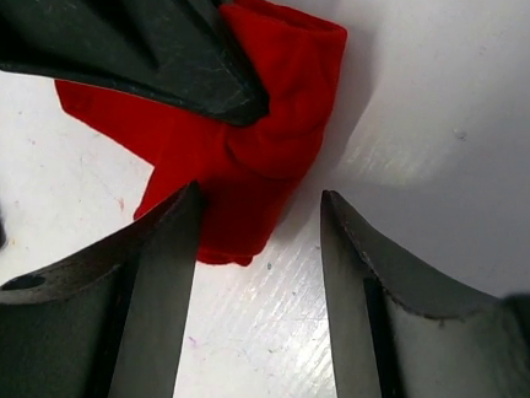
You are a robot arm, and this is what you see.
Input: Sideways, where's the red sock compared to the fingertips, in centimeters? Leave out the unit. Positive means right.
Output: -0.3
Input: How far forward, along the gripper's axis, is the red sock from the tips of the jaws, in centimeters? Leave out the unit.
Output: 0.5
